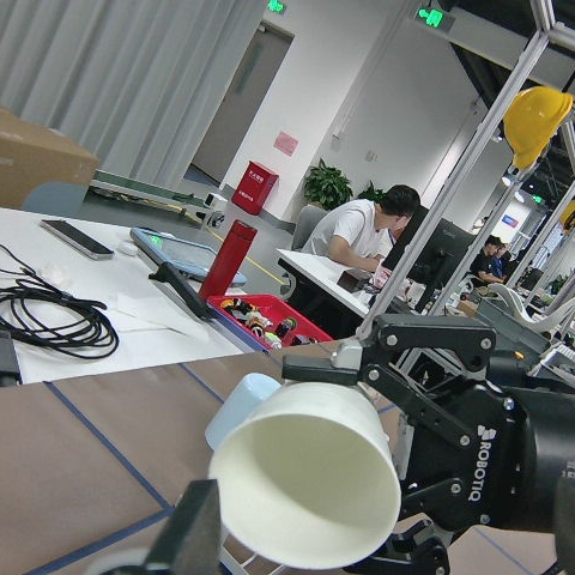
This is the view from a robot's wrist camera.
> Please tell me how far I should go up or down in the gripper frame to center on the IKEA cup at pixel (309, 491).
3.7 cm down.
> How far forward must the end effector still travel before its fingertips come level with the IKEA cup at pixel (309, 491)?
7.2 cm forward.
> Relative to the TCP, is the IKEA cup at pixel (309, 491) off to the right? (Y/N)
N
